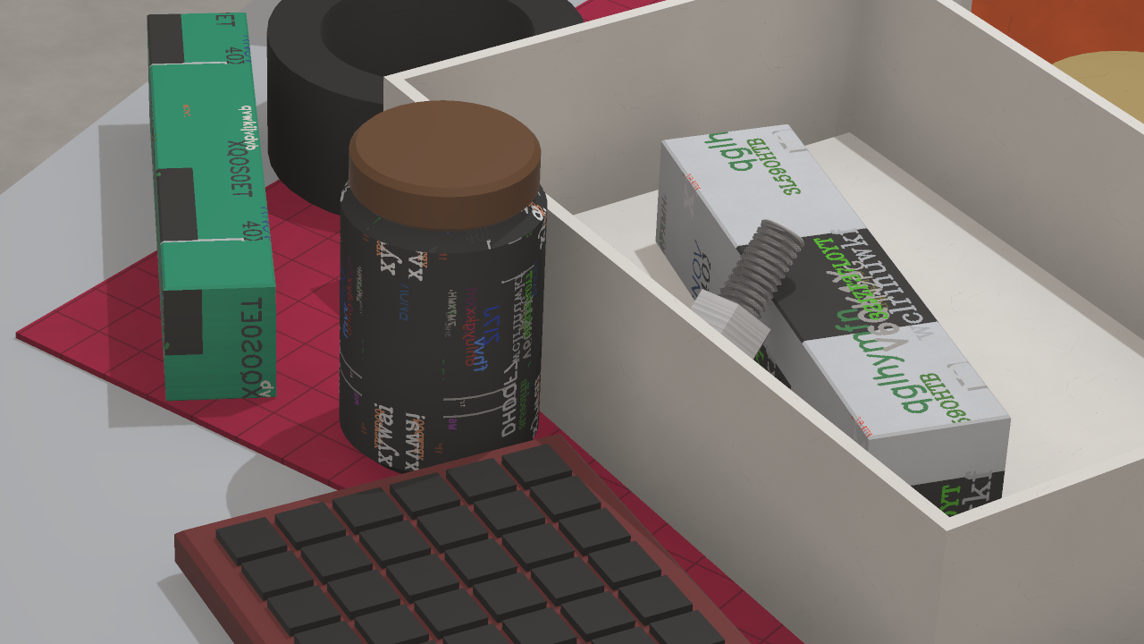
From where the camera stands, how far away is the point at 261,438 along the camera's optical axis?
3.885 ft

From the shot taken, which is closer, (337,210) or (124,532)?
(124,532)

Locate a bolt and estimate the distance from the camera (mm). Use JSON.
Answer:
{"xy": [751, 287], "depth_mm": 1174}

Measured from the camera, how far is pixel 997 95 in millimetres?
1281

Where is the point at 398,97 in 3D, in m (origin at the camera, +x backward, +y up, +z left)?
(-1.229, 0.074, 0.057)

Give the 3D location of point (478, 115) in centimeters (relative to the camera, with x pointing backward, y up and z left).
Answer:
(-115.0, 6.3, 2.9)

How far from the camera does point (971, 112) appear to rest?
129.6 centimetres

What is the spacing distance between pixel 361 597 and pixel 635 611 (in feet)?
0.26

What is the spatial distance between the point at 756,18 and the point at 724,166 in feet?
0.26

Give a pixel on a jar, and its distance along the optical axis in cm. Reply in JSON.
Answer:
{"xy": [441, 284], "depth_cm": 112.4}

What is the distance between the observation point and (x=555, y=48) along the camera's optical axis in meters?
1.26

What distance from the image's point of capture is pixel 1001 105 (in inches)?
50.41

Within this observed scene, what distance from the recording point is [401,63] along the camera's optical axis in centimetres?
136.9

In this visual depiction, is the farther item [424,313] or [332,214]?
[332,214]

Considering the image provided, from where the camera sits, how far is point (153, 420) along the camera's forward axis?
1.20 metres

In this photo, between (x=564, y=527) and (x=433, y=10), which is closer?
(x=564, y=527)

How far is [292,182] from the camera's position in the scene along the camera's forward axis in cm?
131.5

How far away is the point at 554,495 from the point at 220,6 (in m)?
1.84

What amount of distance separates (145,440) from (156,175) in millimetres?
101
